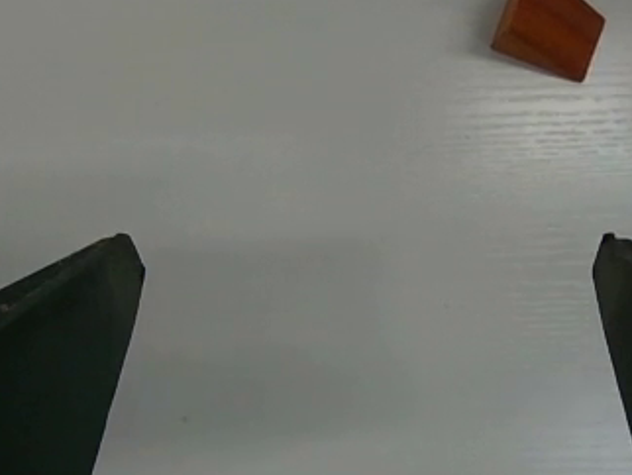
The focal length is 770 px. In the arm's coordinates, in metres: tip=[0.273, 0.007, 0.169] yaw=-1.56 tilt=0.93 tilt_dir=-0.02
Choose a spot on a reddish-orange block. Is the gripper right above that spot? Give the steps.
Reddish-orange block: pixel (550, 28)
Going straight down, the gripper lands at: (364, 226)
Error right in the picture: about 0.073 m
Error up in the picture: about 0.076 m
Picture right, in the arm's axes = (cos(yaw), sin(yaw)) = (cos(-1.56), sin(-1.56)) = (0.011, -1.000)
Picture up, in the arm's axes = (-sin(yaw), cos(yaw)) = (1.000, 0.011)
Move = error right * picture right + error up * picture up = 0.073 * (0.011, -1.000) + 0.076 * (1.000, 0.011) = (0.077, -0.072) m
Target = tip + move = (0.273, 0.007) + (0.077, -0.072) = (0.350, -0.065) m
Distance to move = sqrt(0.077^2 + (-0.072)^2) = 0.105 m
Lined up (within 0.02 m)? 0.105 >= 0.02, so no
